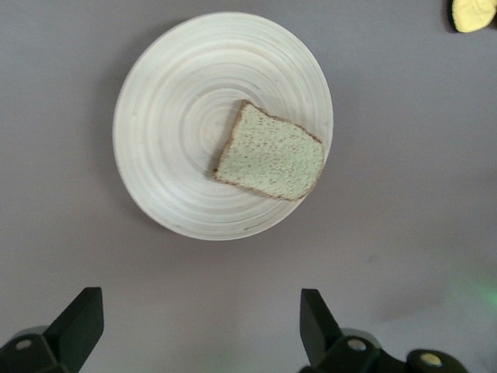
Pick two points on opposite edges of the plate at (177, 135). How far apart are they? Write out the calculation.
Real size ≈ 29.7 cm
Edges: (159, 224), (283, 28)
Size in pixels = √((283 − 159)² + (224 − 28)²) = 232 px
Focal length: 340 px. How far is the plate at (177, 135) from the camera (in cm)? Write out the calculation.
Distance from the camera = focal length × real size ÷ size in pixels = 340 × 29.7 ÷ 232 = 43.5 cm
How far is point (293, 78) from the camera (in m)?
0.456
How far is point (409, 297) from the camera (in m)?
0.739
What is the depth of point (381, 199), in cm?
61.7
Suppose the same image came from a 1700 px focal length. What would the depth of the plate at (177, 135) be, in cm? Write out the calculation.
Distance from the camera = focal length × real size ÷ size in pixels = 1700 × 29.7 ÷ 232 = 217.6 cm
